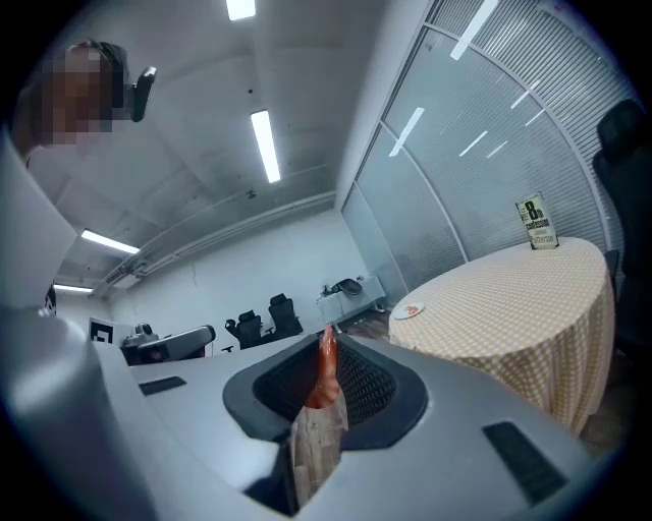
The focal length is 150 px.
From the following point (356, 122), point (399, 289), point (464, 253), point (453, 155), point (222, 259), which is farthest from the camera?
point (222, 259)

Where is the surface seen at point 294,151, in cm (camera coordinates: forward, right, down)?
(266.9, -64.0, -216.6)

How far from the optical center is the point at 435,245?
4.557 feet

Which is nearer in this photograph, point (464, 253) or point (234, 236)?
point (464, 253)

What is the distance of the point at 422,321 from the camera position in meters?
0.527

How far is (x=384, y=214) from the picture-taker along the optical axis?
201.6cm

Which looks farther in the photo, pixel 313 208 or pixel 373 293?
pixel 313 208

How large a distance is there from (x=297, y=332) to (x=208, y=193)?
11.303ft

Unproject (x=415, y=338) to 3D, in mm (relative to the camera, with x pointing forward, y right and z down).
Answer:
(443, 294, 263)

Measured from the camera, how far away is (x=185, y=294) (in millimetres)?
2913

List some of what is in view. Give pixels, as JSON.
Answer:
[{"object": "shrimp", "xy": [326, 371]}]

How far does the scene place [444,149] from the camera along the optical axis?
2.916 feet

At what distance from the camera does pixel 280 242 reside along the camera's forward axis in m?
3.371

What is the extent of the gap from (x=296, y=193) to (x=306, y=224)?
805mm

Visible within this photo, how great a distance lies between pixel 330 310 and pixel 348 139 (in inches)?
111.63

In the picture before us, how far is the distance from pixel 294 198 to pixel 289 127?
5.328 feet

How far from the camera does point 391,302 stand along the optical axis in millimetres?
2700

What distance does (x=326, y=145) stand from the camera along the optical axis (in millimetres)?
2712
